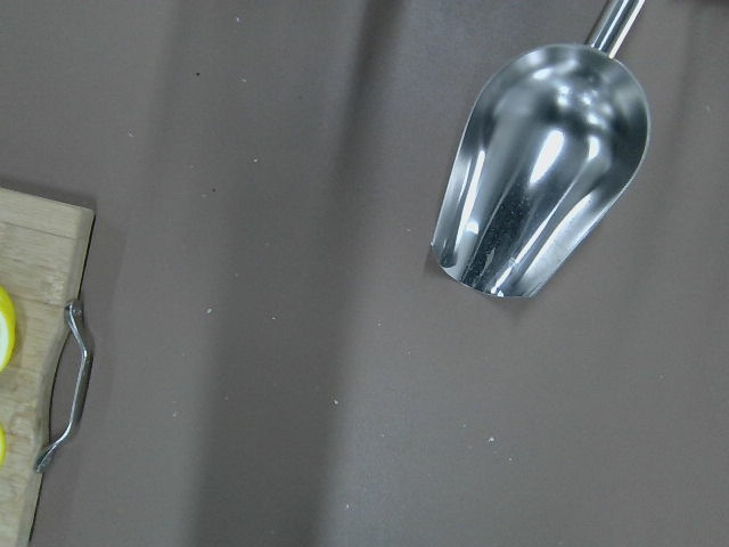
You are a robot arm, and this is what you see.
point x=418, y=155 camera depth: 33.6 centimetres.
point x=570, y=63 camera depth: 29.0 centimetres.
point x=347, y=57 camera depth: 33.7 centimetres.
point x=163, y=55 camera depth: 34.5 centimetres.
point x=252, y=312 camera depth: 34.7 centimetres.
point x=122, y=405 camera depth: 35.4 centimetres.
